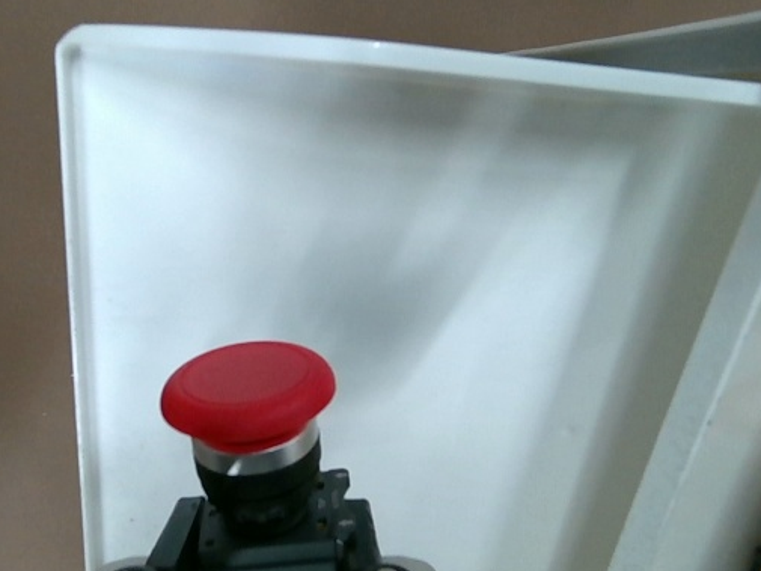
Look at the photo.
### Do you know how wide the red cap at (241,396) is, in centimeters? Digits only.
3.8

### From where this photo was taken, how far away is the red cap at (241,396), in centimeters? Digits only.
13.0

